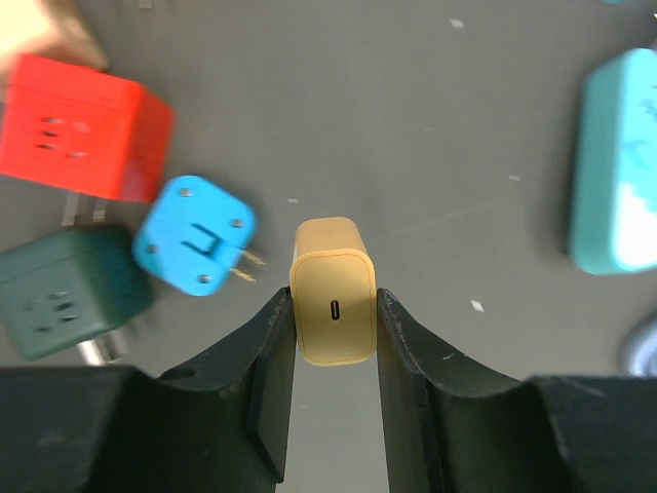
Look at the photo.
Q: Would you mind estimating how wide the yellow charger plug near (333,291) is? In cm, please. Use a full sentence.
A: Measured across, the yellow charger plug near (333,291) comes to 2.8 cm.
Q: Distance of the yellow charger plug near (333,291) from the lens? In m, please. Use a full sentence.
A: Along the camera's viewing axis, the yellow charger plug near (333,291) is 0.131 m out.
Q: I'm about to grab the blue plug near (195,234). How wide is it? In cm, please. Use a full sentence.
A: For the blue plug near (195,234), the width is 6.0 cm.
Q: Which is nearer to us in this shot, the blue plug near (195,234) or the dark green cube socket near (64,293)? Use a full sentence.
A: The nearer to the camera, of the blue plug near (195,234) and the dark green cube socket near (64,293), is the dark green cube socket.
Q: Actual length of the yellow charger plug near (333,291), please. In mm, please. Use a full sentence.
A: The object referred to as the yellow charger plug near (333,291) is roughly 57 mm long.
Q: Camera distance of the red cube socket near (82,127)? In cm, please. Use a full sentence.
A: From the viewpoint of this photo, the red cube socket near (82,127) is 19.3 cm away.
